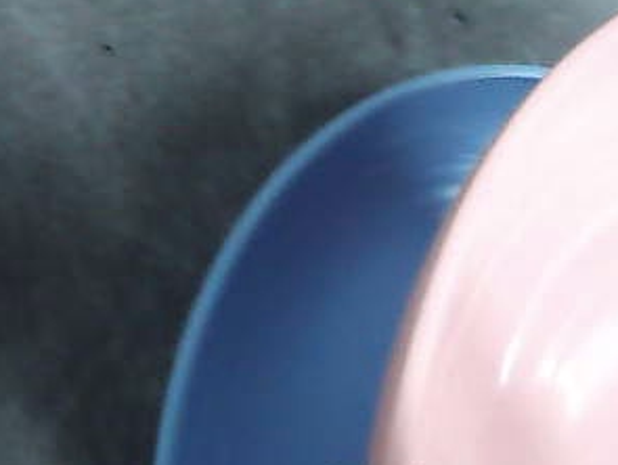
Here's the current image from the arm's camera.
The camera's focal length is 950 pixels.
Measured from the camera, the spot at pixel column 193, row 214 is 8in away.
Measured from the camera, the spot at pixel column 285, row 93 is 9in away.
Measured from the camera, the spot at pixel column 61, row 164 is 8in away.
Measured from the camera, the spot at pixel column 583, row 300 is 6in away.
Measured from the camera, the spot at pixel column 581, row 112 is 5in away.
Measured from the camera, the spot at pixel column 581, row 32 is 11in away.
